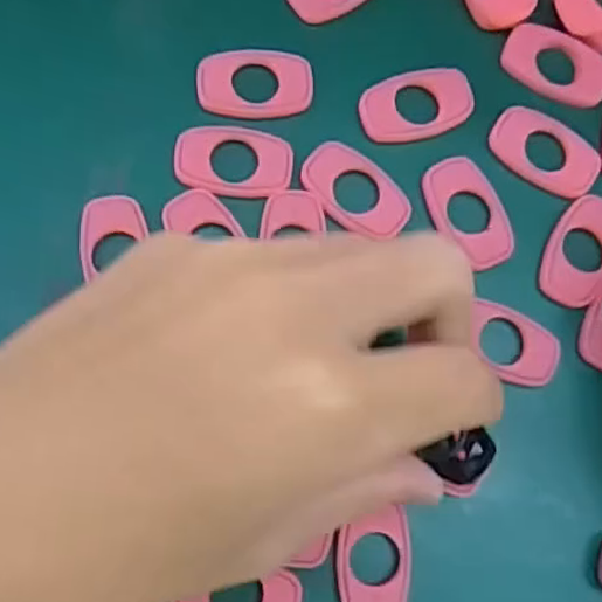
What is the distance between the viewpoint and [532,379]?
21.4cm

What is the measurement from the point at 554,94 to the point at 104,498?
0.175 m

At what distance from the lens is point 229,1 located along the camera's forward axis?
228mm

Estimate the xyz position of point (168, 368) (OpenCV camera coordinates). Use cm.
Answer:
(-2.3, 1.2, 13.7)

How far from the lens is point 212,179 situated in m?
0.212

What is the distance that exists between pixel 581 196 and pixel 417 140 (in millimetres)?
49

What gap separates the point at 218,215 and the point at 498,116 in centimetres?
8.7

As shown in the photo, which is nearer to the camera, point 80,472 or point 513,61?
point 80,472

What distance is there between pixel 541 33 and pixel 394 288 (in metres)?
0.123

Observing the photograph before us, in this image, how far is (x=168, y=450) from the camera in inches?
5.19

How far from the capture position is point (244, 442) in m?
0.127

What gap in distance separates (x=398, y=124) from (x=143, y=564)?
0.144 metres

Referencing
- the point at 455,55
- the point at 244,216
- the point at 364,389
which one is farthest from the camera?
the point at 455,55

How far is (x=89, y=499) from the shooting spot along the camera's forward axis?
0.431 ft

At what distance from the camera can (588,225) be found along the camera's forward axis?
0.737ft

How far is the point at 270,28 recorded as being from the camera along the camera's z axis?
8.99 inches

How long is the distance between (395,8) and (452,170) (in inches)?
2.09

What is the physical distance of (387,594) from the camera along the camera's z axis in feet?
0.648

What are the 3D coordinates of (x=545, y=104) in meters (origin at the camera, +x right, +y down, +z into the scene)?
(0.071, -0.057, 0.232)

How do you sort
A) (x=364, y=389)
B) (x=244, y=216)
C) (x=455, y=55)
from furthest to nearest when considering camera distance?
(x=455, y=55) > (x=244, y=216) > (x=364, y=389)

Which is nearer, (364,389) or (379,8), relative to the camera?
(364,389)

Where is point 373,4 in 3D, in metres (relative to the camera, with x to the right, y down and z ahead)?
(0.021, -0.087, 0.234)

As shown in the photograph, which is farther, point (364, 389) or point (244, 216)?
point (244, 216)
